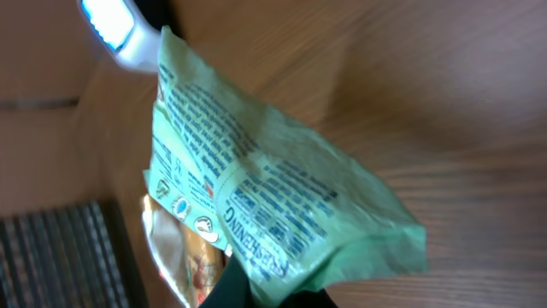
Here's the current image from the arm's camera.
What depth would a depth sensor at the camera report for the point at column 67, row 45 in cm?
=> 61.6 cm
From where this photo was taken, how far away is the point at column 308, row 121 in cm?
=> 25.6 cm
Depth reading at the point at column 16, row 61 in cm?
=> 62.7 cm
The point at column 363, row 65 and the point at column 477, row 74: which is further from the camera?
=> The point at column 363, row 65
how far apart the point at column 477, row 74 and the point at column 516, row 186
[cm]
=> 7.0 cm
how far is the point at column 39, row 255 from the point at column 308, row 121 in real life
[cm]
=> 67.6 cm
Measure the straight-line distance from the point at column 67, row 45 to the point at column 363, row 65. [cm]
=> 68.7 cm
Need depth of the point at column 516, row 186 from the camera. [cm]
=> 16.2 cm
